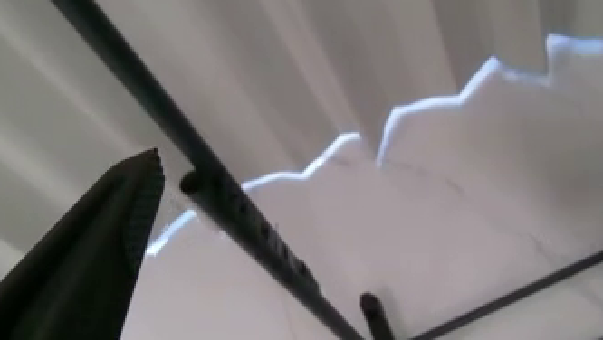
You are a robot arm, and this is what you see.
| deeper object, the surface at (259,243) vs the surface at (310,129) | The surface at (310,129) |
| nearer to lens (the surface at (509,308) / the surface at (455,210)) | The surface at (509,308) |
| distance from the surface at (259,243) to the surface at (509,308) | 0.68 m |
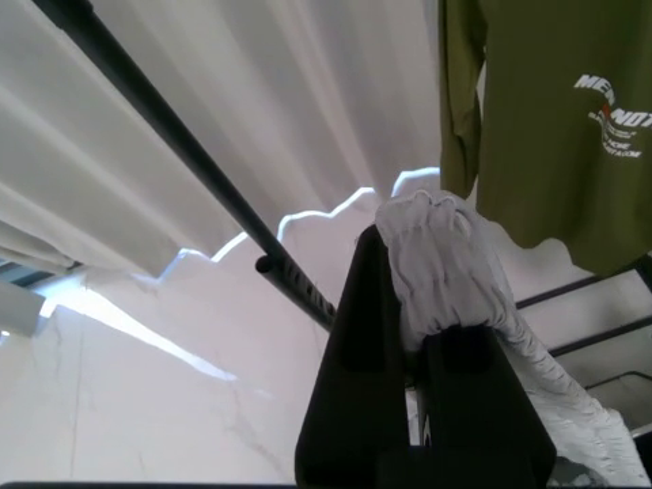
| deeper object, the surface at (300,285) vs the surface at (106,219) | The surface at (106,219) |
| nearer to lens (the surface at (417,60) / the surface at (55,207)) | The surface at (417,60) |
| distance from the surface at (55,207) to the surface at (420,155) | 1.03 m |
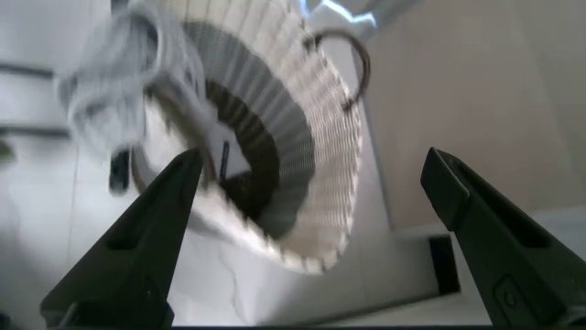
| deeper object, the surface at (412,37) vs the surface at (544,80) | The surface at (412,37) |
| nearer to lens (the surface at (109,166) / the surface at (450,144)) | The surface at (109,166) |
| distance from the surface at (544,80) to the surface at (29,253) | 1.27 m |
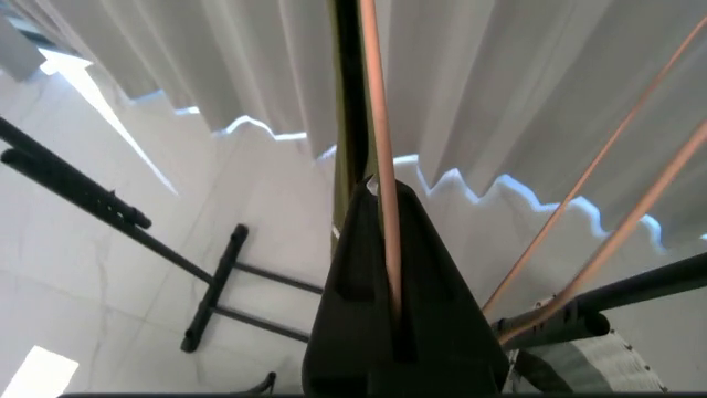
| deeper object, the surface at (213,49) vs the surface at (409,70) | The surface at (213,49) |
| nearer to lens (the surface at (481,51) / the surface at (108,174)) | The surface at (481,51) |
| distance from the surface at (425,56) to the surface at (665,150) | 0.64 m |
